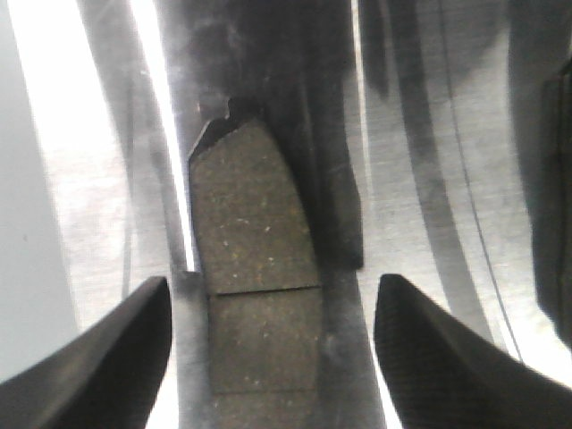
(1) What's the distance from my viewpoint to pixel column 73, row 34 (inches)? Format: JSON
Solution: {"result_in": 5.1}
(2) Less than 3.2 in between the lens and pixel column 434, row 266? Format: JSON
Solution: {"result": false}
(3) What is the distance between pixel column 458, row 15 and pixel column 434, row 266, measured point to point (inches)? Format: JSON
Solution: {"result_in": 3.0}
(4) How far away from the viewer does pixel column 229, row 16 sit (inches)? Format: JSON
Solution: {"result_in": 5.1}
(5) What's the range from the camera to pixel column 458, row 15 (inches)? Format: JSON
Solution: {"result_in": 5.1}
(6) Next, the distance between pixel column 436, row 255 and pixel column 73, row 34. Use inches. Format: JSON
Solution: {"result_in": 5.0}
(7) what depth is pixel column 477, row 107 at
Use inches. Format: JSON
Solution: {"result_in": 5.2}
